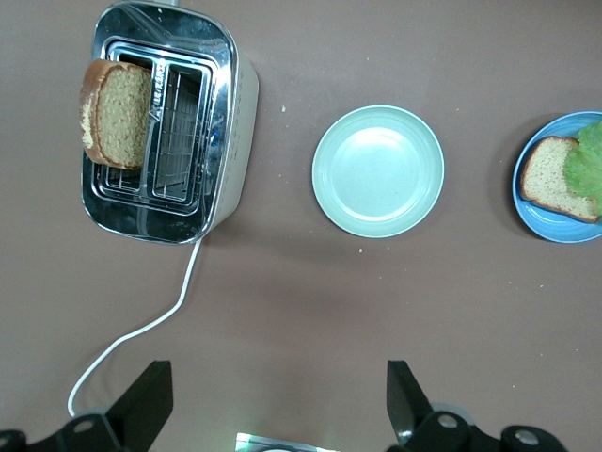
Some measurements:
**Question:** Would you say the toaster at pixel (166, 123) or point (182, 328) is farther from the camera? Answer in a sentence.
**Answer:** Looking at the toaster at pixel (166, 123) and point (182, 328), the one further back is point (182, 328).

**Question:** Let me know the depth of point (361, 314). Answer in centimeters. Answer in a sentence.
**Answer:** Relative to the camera, point (361, 314) sits at a depth of 62.8 cm.

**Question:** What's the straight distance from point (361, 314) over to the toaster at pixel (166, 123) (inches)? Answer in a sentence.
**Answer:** In the real scene, point (361, 314) and the toaster at pixel (166, 123) are separated by 16.9 in, point to point.

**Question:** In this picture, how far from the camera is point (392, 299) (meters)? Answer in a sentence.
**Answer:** The distance between the lens and point (392, 299) is 0.622 m.

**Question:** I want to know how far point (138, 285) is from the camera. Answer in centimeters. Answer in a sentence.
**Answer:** From the lens, point (138, 285) is about 62.3 cm away.

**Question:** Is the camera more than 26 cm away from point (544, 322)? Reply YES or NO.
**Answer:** YES

